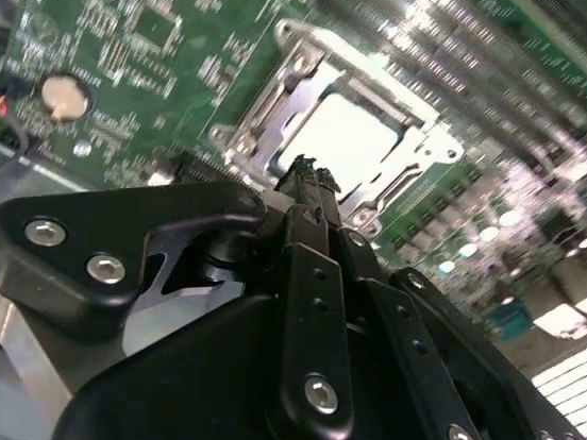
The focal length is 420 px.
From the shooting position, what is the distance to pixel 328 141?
0.189 metres

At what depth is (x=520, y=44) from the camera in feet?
0.539

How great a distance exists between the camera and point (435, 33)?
166mm

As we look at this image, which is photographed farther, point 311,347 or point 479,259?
point 479,259

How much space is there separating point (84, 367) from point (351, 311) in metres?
0.061

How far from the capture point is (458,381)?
0.098 meters

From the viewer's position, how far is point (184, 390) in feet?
0.200

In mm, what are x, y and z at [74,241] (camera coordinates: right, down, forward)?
(-38, 4, 71)

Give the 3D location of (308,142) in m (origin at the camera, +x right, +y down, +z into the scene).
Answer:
(0.007, -0.035, 0.189)

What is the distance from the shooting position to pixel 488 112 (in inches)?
7.29

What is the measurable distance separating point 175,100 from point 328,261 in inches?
4.89

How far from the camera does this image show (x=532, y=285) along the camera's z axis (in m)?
0.236

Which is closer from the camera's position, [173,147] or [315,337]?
[315,337]

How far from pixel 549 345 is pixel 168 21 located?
0.829ft

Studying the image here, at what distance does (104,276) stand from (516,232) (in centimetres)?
21.5

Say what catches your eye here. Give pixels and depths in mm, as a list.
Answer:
- cpu cover [301,48]: 169 mm

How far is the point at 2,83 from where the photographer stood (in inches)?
6.78

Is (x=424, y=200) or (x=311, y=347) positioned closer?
(x=311, y=347)
